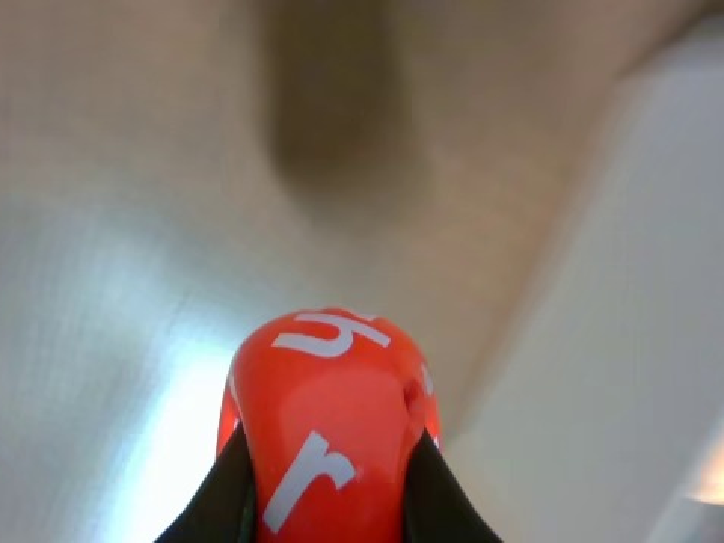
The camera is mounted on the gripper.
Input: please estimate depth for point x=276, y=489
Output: 6.7 centimetres
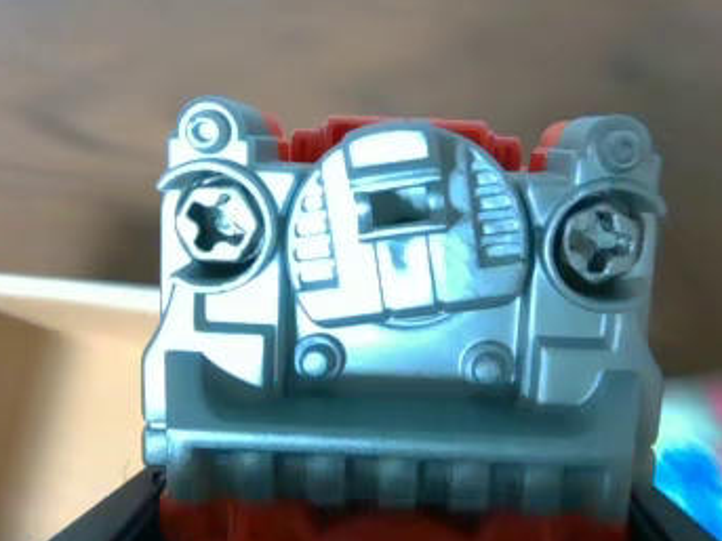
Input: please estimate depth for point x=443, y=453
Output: 6.7 centimetres
